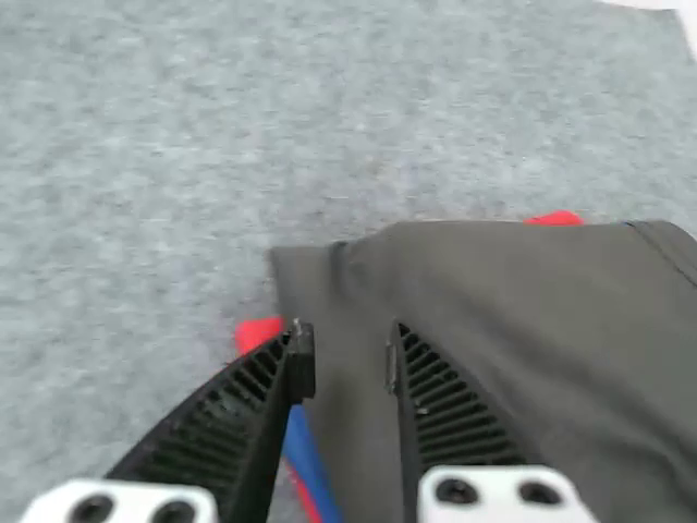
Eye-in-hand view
How far does the camera sit from the dark olive shirt at (512, 316)? Reply in plain English. Answer: Seen from the camera, the dark olive shirt at (512, 316) lies at a depth of 185 millimeters.
How far from the dark olive shirt at (512, 316) is the point at (303, 67)? Reply in plain English. Answer: The segment joining the point at (303, 67) and the dark olive shirt at (512, 316) has a length of 158 millimeters.
Is the point at (169, 197) further away from the camera than the point at (303, 67)? True or false? Answer: false
How far into the scene is the point at (186, 295), counting from the camera? Reply in plain English. Answer: The point at (186, 295) has a depth from the camera of 187 millimeters.
Estimate depth: the point at (100, 459). Reply in plain English. Answer: From the look of it, the point at (100, 459) is 158 millimeters from the camera.
Give me the range from the camera to the point at (563, 290). Reply in plain English. Answer: The camera is separated from the point at (563, 290) by 197 millimeters.
